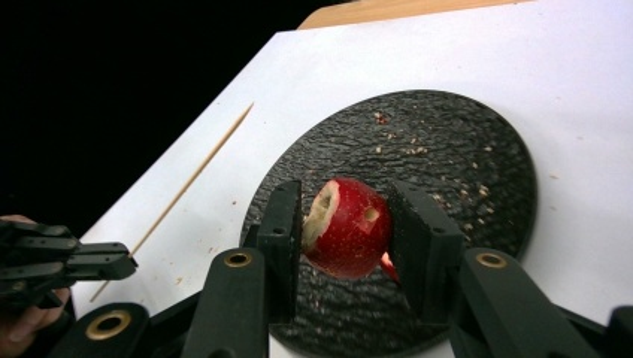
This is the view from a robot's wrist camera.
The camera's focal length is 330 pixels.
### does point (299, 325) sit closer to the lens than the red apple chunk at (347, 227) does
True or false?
false

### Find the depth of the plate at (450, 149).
~219 millimeters

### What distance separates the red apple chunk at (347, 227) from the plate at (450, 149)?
~159 millimeters

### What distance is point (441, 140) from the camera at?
~228 millimeters

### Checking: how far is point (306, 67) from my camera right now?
~443 millimeters

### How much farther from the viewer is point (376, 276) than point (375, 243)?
~107 millimeters

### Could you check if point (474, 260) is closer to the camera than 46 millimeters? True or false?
false

